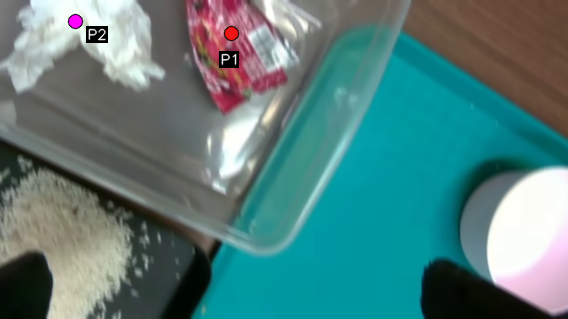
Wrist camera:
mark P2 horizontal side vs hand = left
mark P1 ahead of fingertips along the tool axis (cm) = 21.4
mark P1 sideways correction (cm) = left: 0.4
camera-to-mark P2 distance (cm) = 24.5
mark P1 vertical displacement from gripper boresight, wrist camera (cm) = up: 1.5
